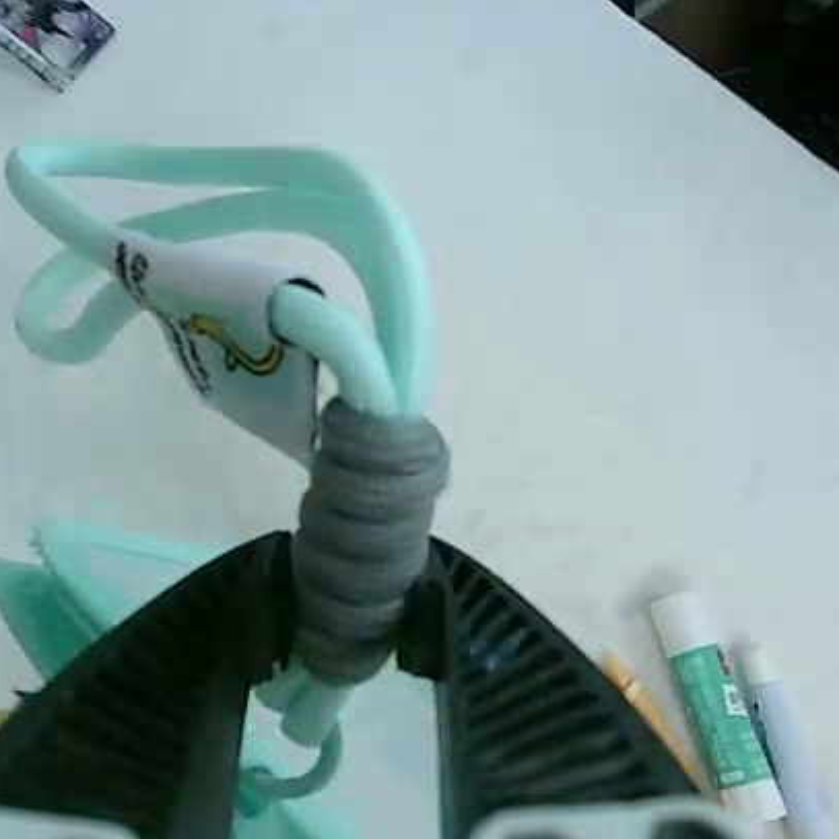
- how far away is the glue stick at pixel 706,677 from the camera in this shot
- Depth: 352 millimeters.
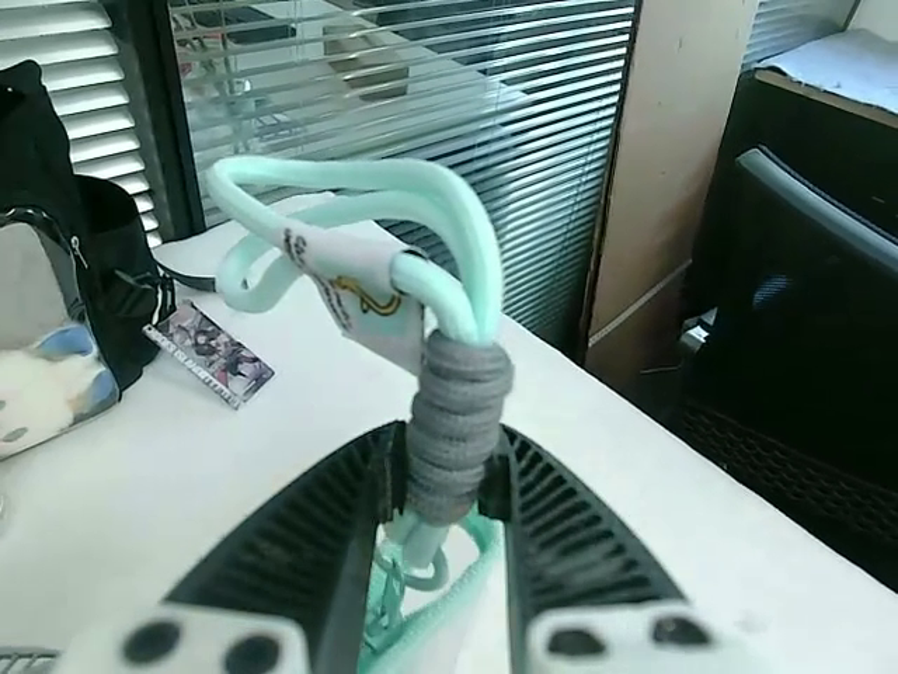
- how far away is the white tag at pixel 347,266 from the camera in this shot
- Depth: 125 millimeters.
